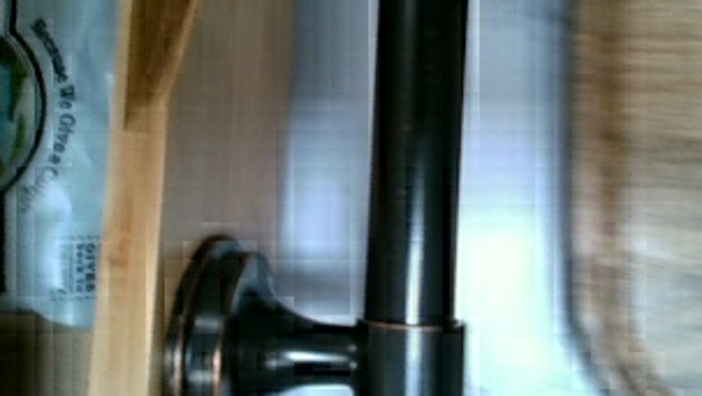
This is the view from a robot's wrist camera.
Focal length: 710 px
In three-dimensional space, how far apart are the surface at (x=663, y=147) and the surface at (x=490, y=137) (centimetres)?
5.5 centimetres
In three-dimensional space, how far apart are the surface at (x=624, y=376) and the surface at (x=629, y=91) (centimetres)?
9.1 centimetres
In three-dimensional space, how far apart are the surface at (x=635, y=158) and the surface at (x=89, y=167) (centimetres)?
17.3 centimetres
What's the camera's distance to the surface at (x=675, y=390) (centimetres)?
Looks like 22.5 centimetres.
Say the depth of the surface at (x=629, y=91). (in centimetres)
It's roughly 22.9 centimetres from the lens.
